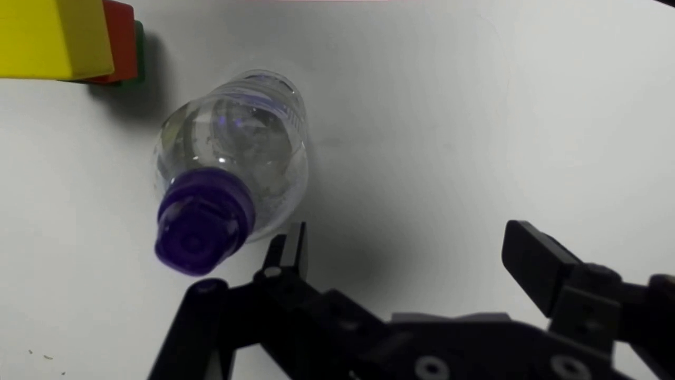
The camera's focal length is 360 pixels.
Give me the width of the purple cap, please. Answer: approximately 30 millimetres
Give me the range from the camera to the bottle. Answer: approximately 149 millimetres
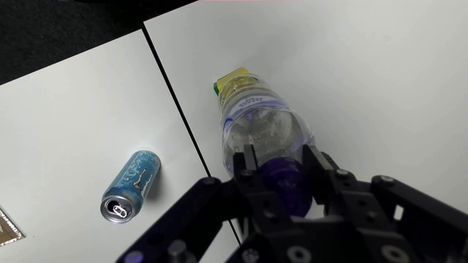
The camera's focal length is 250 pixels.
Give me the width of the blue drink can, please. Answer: approximately 62 millimetres
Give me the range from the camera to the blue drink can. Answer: approximately 401 millimetres
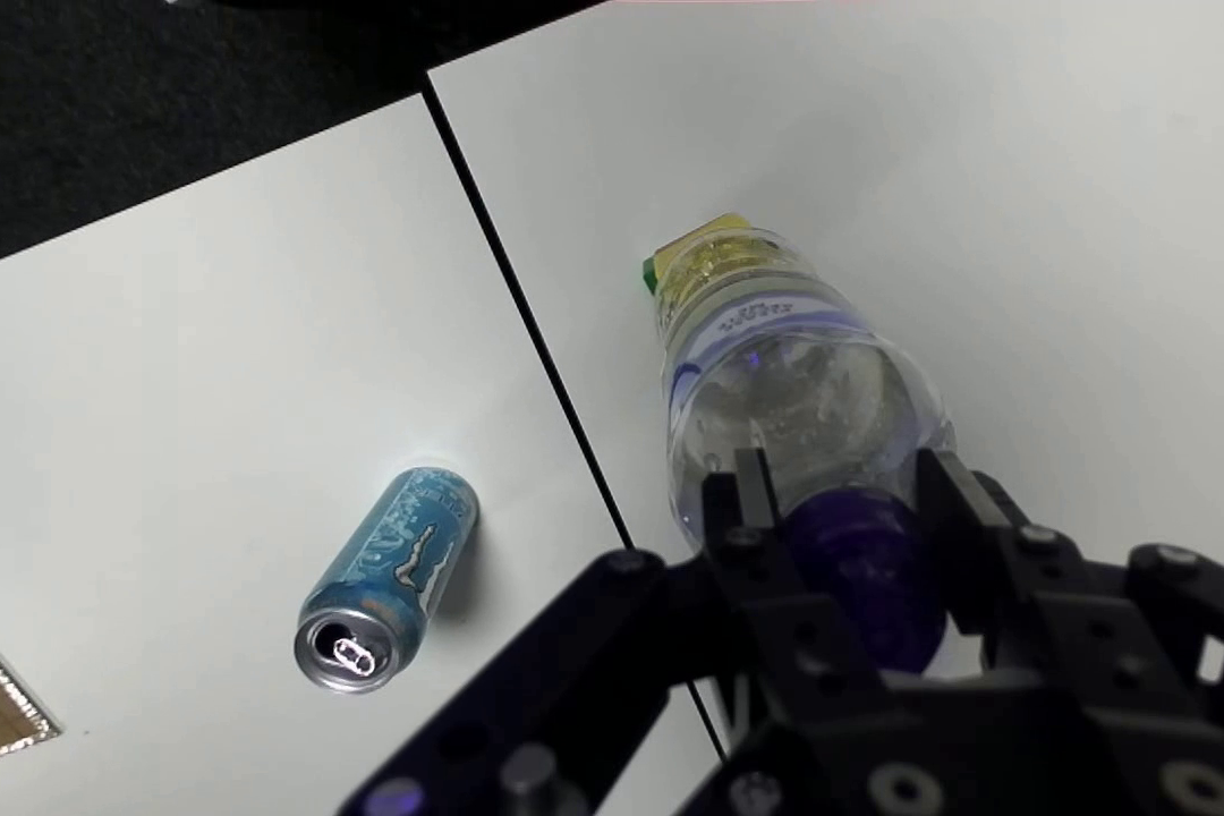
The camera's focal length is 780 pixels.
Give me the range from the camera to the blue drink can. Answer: approximately 401 millimetres
